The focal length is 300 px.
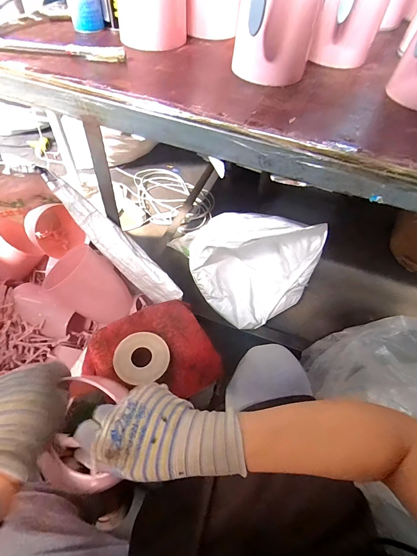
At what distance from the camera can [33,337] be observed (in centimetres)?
70.4

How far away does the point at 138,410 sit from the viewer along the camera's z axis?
10.65 inches

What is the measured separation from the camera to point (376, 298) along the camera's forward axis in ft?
3.685

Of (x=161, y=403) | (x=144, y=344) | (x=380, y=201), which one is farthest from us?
(x=144, y=344)

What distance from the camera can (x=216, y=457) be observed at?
0.864 feet

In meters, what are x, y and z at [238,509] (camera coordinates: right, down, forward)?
(0.041, 0.322, 0.399)

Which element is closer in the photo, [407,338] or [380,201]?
[380,201]

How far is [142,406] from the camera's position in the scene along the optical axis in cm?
27.3

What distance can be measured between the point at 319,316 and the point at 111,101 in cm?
93.5

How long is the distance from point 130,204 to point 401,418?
1.298m

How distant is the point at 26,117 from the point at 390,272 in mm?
2059

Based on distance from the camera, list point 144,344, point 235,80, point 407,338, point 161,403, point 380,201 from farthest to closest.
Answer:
point 407,338
point 235,80
point 144,344
point 380,201
point 161,403

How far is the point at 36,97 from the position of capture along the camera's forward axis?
1.815 feet

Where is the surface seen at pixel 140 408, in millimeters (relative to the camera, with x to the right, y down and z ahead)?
(-64, 123, 272)

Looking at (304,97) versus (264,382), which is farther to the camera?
(304,97)

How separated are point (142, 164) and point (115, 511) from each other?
4.849ft

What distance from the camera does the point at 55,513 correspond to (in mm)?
386

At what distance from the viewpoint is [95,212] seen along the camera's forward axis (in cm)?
66.2

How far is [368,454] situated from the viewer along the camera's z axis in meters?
0.270

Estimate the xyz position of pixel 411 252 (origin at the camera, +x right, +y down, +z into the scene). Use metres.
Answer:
(0.820, -0.101, 1.231)

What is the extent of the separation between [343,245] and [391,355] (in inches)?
34.15

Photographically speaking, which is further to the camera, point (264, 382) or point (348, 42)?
point (348, 42)

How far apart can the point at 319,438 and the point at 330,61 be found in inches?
27.44
